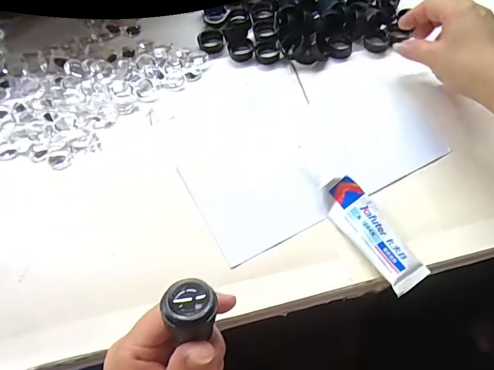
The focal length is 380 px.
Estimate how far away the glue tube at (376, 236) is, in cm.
31.6
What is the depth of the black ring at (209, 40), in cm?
43.1
